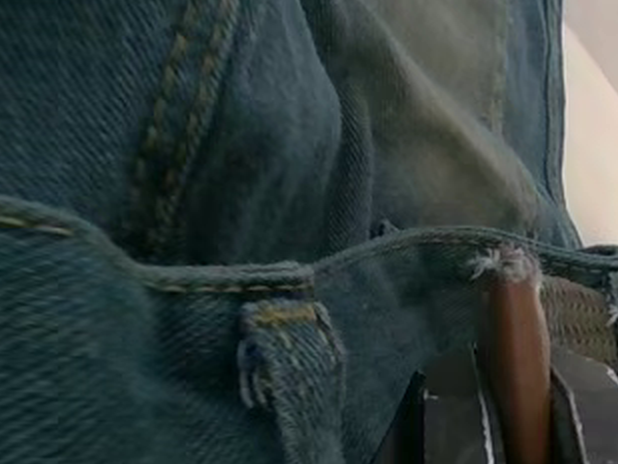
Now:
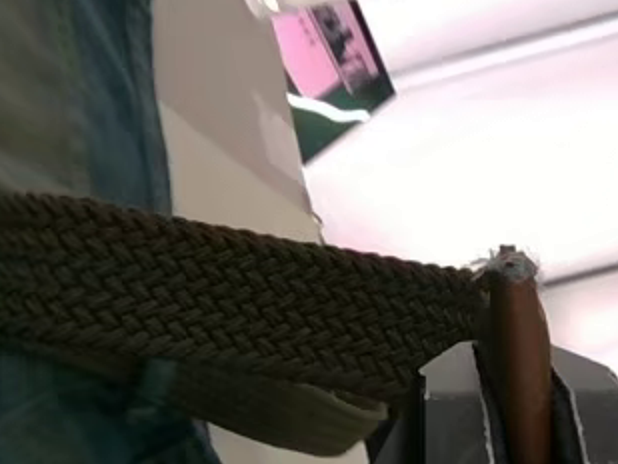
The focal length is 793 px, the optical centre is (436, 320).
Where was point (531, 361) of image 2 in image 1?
on the gripper
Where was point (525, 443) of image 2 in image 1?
on the gripper
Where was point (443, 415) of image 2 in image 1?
on the gripper
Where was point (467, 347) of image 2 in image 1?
on the gripper
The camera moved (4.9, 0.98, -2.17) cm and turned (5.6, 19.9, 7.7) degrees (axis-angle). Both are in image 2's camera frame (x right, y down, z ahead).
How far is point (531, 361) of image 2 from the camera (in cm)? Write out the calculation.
Same point in image 1: it moves with the camera, so can't triangulate
Depth ≈ 8.2 cm
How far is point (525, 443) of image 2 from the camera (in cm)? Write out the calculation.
Same point in image 1: it moves with the camera, so can't triangulate
Depth ≈ 7.8 cm
